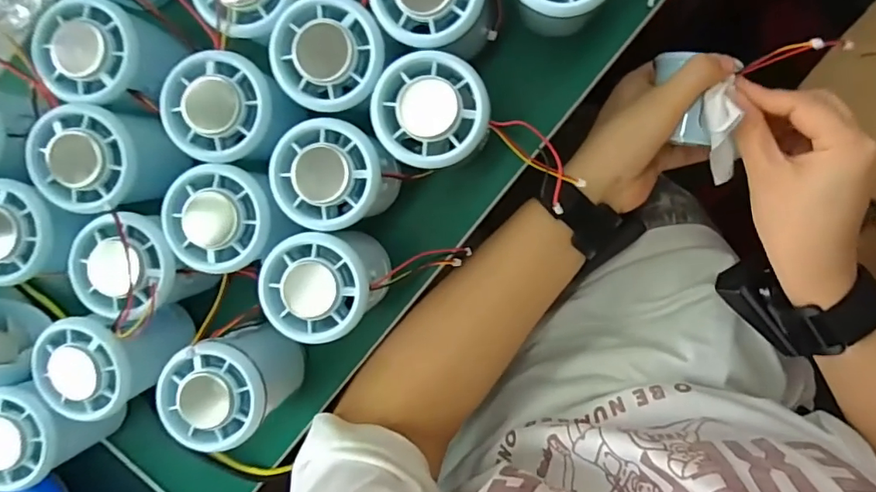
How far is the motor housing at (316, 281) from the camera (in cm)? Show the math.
Edges: (258, 291), (387, 291)
Actual size ~ 7.3 cm
Apparent size = 387 - 258 = 129 px
Focal length ~ 520 px
Depth = focal length * actual size / apparent size = 520 * 7.3 / 129 = 29.4 cm
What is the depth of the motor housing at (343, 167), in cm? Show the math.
Edges: (268, 174), (398, 174)
Actual size ~ 7.2 cm
Apparent size = 398 - 268 = 130 px
Depth = focal length * actual size / apparent size = 520 * 7.2 / 130 = 28.8 cm
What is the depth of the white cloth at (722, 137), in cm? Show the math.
Edges: (717, 84), (731, 178)
Actual size ~ 6.1 cm
Apparent size = sqrt((731 - 717)**2 + (178 - 84)**2) = 95 px
Depth = focal length * actual size / apparent size = 520 * 6.1 / 95 = 33.4 cm
